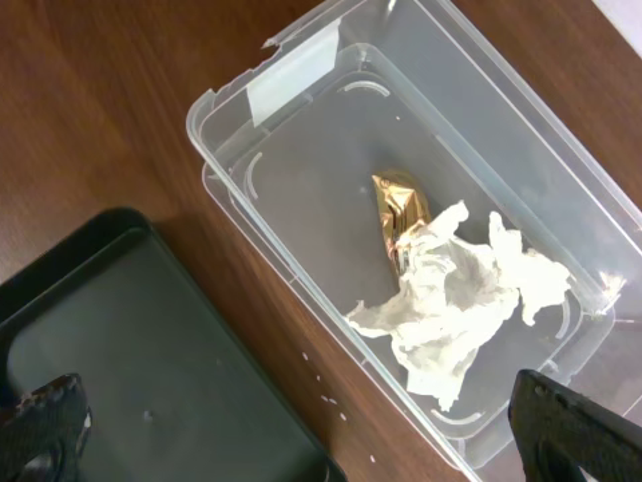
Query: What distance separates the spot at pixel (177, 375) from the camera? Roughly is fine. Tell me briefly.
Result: About 33 cm from the camera.
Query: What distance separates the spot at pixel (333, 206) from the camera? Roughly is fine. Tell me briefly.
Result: About 36 cm from the camera.
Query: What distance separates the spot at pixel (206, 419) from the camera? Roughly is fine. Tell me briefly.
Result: About 33 cm from the camera.
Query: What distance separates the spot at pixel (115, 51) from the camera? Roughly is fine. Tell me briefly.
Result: About 36 cm from the camera.
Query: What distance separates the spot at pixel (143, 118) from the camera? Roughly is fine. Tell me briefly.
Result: About 36 cm from the camera.
